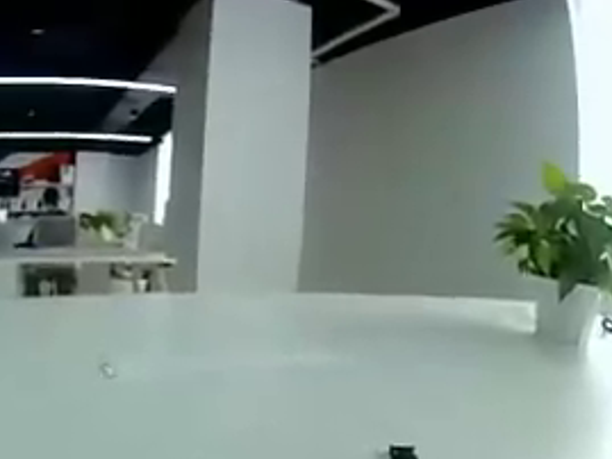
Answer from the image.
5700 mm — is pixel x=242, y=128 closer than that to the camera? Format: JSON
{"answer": true}
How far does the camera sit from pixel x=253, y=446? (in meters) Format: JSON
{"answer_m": 0.323}
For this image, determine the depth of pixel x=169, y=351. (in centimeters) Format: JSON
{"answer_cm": 56.7}
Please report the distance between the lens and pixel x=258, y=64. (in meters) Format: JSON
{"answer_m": 2.707}
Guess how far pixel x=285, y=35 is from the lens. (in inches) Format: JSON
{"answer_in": 109.1}
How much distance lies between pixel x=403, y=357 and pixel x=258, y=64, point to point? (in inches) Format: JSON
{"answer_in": 94.3}
